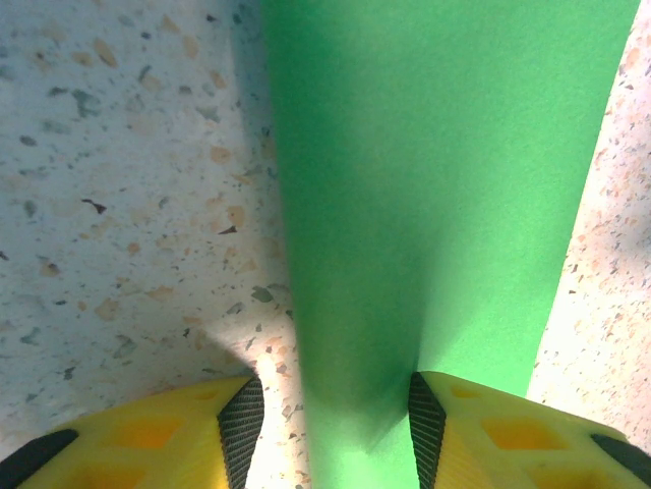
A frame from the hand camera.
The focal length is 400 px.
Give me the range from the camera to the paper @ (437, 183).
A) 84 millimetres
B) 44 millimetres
A)
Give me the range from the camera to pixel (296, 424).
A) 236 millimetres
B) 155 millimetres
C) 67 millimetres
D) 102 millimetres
D)
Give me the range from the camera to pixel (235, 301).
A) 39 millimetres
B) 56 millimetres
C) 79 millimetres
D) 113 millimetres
C)
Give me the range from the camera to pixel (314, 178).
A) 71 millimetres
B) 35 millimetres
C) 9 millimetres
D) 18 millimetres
A)
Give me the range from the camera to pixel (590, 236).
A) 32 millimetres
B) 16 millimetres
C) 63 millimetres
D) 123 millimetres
D)
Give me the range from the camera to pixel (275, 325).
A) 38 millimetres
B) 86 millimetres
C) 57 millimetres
B)
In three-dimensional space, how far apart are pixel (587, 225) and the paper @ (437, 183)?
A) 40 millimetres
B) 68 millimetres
B)
